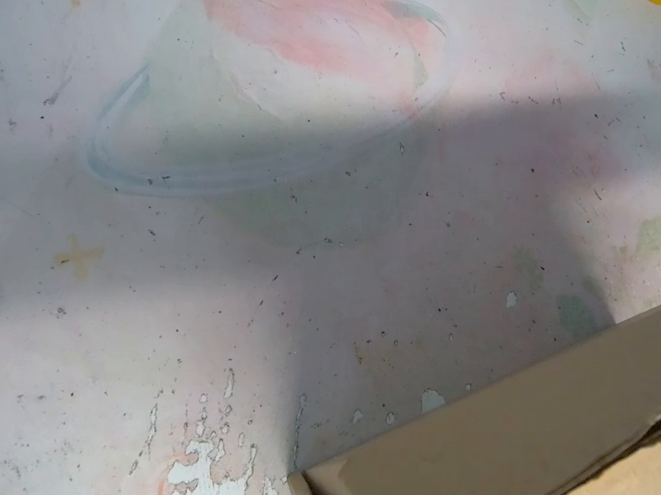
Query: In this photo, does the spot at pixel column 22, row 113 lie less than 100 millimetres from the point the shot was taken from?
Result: No.
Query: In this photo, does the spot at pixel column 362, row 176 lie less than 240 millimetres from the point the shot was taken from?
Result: No.
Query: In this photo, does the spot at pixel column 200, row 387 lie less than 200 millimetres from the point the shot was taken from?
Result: No.
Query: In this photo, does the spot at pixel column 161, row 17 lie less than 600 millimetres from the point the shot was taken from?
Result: Yes.
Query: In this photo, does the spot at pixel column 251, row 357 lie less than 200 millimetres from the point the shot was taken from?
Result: No.
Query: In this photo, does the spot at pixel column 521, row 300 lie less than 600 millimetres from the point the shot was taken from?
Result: Yes.
